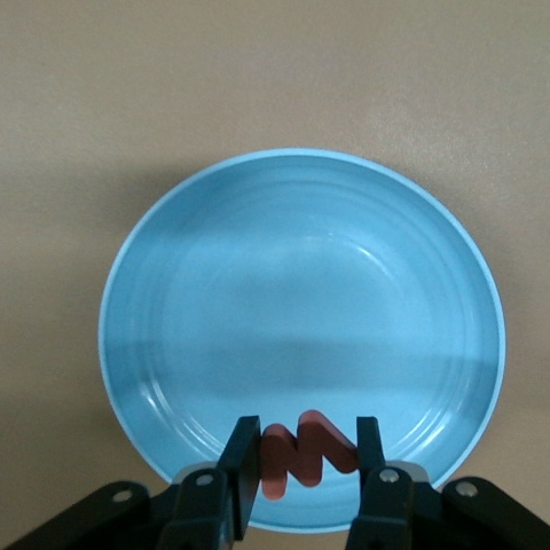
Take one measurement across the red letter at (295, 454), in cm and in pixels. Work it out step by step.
True span ≈ 3.0 cm
Edge pixels: (261, 468), (344, 436)
Span in pixels = √((344 - 261)² + (468 - 436)²) = 89 px
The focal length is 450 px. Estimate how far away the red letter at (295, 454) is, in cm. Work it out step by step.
Depth = focal length · true span / span in pixels = 450 · 3.0 / 89 = 15.2 cm
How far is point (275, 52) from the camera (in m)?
0.212
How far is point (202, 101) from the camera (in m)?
0.217
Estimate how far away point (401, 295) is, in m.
0.231
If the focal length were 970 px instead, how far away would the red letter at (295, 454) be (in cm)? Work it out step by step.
Depth = focal length · true span / span in pixels = 970 · 3.0 / 89 = 32.7 cm
